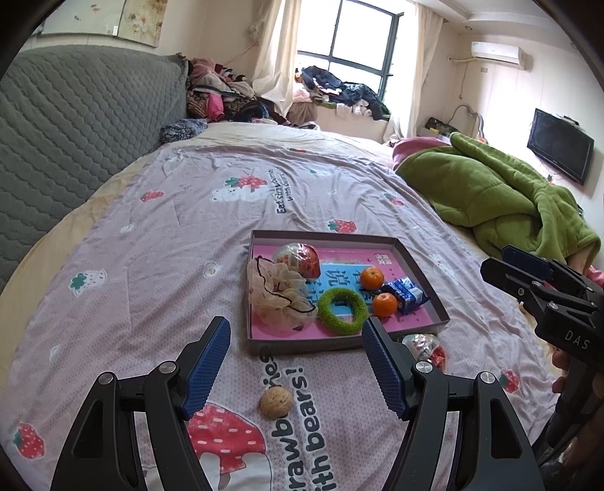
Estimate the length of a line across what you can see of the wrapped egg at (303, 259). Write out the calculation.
Real size ≈ 6.8 cm
Edge pixels: (281, 247), (320, 269)
Size in pixels = √((320 - 281)² + (269 - 247)²) = 45 px
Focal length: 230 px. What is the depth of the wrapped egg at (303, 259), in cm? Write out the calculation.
Depth = focal length · real size / size in pixels = 230 · 6.8 / 45 = 34.8 cm
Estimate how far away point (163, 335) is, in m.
0.251
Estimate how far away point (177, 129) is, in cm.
99.8
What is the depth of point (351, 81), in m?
2.582
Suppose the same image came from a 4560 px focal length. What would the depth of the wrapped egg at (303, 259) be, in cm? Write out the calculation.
Depth = focal length · real size / size in pixels = 4560 · 6.8 / 45 = 689.1 cm
